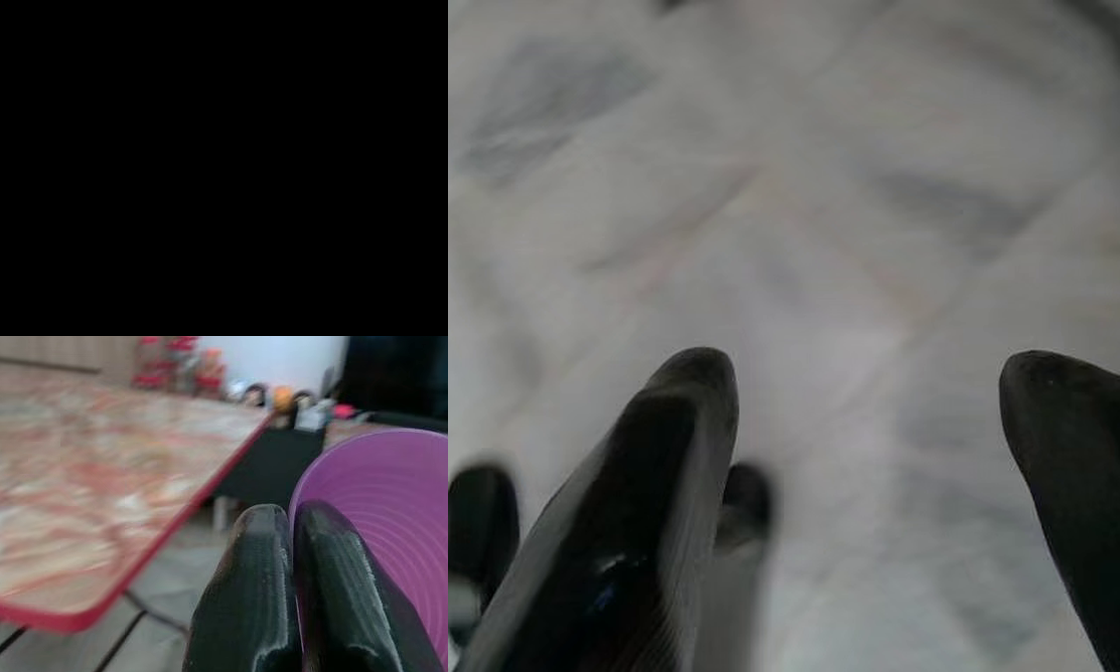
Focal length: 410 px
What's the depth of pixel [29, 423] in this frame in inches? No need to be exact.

32 inches

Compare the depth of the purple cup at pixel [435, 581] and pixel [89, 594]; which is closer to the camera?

the purple cup at pixel [435, 581]

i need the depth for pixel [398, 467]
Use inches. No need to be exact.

5 inches

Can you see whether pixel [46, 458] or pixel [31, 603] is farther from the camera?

pixel [46, 458]

